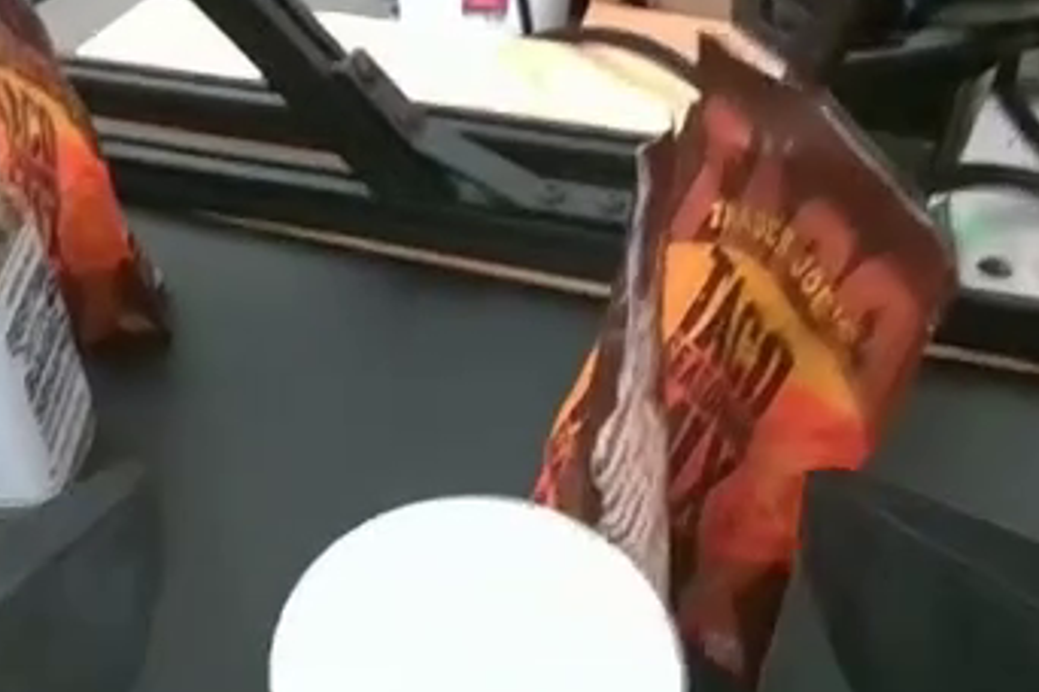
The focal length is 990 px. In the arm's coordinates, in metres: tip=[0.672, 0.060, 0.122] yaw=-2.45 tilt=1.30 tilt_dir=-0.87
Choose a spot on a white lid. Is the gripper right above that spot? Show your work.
White lid: pixel (475, 651)
Where the gripper would land: (486, 565)
Error right in the picture ≈ -0.002 m
Error up in the picture ≈ -0.010 m
Picture right, in the arm's axes = (cos(yaw), sin(yaw)) = (cos(-2.45), sin(-2.45)) = (-0.770, -0.638)
Picture up, in the arm's axes = (-sin(yaw), cos(yaw)) = (0.638, -0.770)
Move = error right × picture right + error up × picture up = -0.002 × (-0.770, -0.638) + (-0.010) × (0.638, -0.770) = (-0.005, 0.009) m
New position = tip + move = (0.672, 0.060) + (-0.005, 0.009) = (0.667, 0.069) m
Distance to move = √((-0.005)² + 0.009²) = 0.010 m
Lined up (within 0.02 m)? 0.010 < 0.02, so yes
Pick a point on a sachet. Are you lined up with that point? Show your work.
Sachet: pixel (751, 399)
Where the gripper would land: (486, 565)
Error right in the picture ≈ 0.055 m
Error up in the picture ≈ 0.066 m
Picture right, in the arm's axes = (cos(yaw), sin(yaw)) = (cos(-2.45), sin(-2.45)) = (-0.770, -0.638)
Picture up, in the arm's axes = (-sin(yaw), cos(yaw)) = (0.638, -0.770)
Move = error right × picture right + error up × picture up = 0.055 × (-0.770, -0.638) + 0.066 × (0.638, -0.770) = (0.000, -0.086) m
New position = tip + move = (0.672, 0.060) + (0.000, -0.086) = (0.672, -0.026) m
Distance to move = √(0.000² + (-0.086)²) = 0.086 m
Lined up (within 0.02 m)? 0.086 ≥ 0.02, so no
